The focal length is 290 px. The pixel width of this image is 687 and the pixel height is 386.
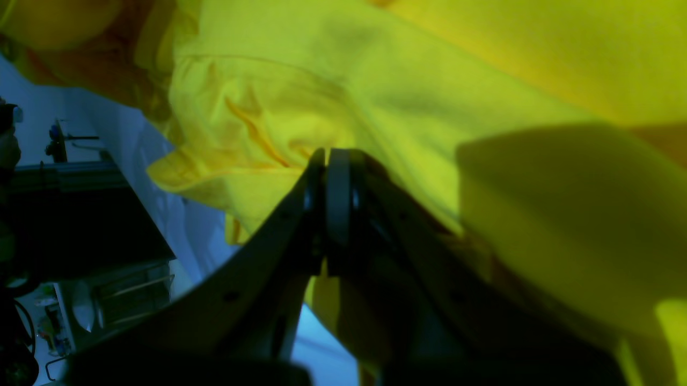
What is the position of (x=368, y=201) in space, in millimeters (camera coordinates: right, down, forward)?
(7, 3, 90)

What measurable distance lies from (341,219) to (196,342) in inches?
1.96

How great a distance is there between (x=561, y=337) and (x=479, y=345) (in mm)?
16

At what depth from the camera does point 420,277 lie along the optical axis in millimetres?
64

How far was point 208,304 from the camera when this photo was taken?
0.056 m

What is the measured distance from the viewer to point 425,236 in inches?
3.01

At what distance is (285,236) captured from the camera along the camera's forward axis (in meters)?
0.075

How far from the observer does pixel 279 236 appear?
0.075m

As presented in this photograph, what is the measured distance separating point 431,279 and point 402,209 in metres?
0.026

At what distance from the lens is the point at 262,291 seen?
0.199ft

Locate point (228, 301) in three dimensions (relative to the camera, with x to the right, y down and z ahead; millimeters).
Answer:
(-23, 21, 58)

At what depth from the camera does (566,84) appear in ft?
0.245

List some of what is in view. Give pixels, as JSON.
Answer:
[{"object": "T-shirt", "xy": [375, 91]}]

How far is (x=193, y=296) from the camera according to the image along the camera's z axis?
0.189 ft
